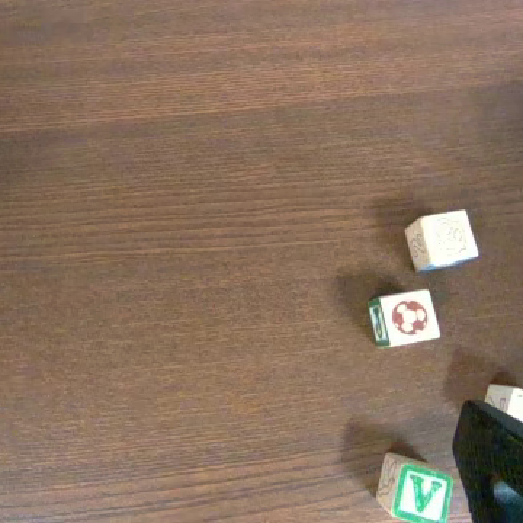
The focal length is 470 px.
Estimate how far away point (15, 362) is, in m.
0.312
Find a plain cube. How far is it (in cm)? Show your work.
Location: (440, 240)
Endpoints: (434, 215), (447, 266)
Apparent span = sqrt((447 - 434)**2 + (266 - 215)**2) = 53 px
Physical span ~ 3.2 cm
Distance from the camera = focal length * physical span / apparent span = 470 * 3.2 / 53 = 28.4 cm
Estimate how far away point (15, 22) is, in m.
0.367
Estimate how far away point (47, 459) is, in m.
0.299
